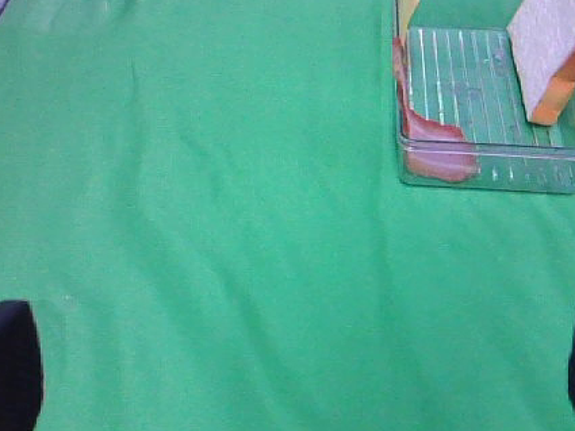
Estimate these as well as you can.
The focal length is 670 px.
Prompt: Looking at this photo, what's the depth of the spot at pixel (234, 235)? Tell me briefly.
Response: That's 43.5cm.

Prompt: Checking: how far is the spot at pixel (179, 53) from my camera right now? Tell me briefly.
Response: I'd say 54.0cm.

Prompt: Which of the spot at pixel (528, 257) and the spot at pixel (416, 65) is at the greater distance from the camera? Tell me briefly.
Response: The spot at pixel (416, 65) is further away.

Prompt: quick q: the spot at pixel (65, 360) under 20cm from the cam?
Response: Nope

Prompt: how far away is the spot at pixel (114, 246) from the camera in this shot
Tell me briefly.
Response: Close to 43.1cm.

Prompt: Distance between the spot at pixel (234, 235) and the spot at pixel (416, 65) please
Tell me briefly.
Response: Estimated: 21.5cm.

